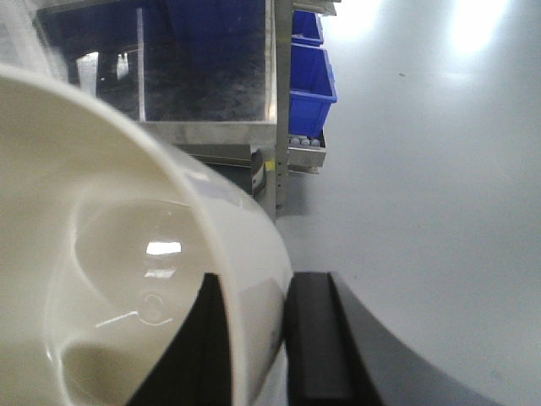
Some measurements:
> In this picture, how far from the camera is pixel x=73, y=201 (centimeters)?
The depth is 16.2 cm.
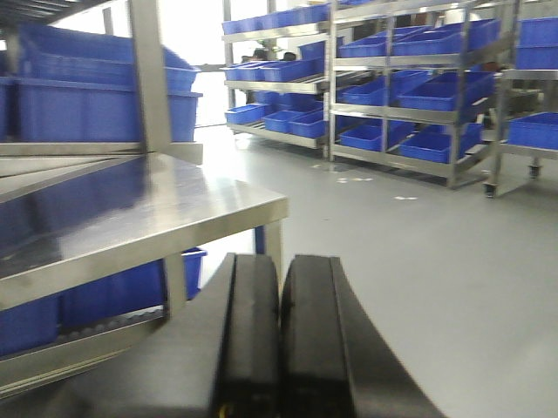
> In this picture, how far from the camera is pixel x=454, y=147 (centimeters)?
The depth is 294.3 cm.
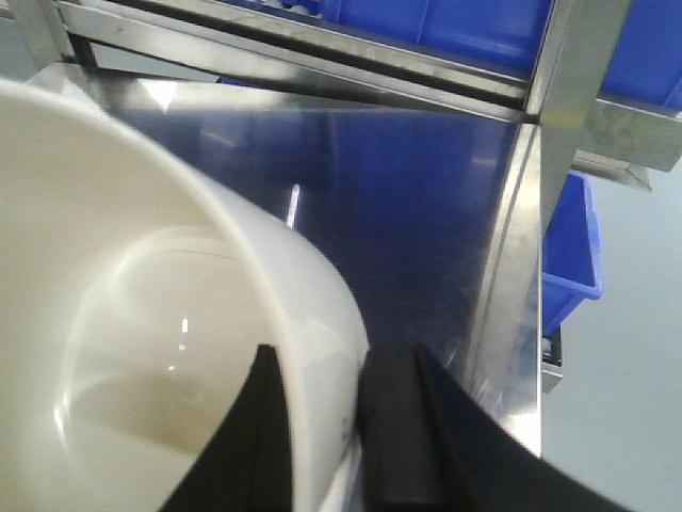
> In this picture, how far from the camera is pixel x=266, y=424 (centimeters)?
The depth is 8.2 cm.
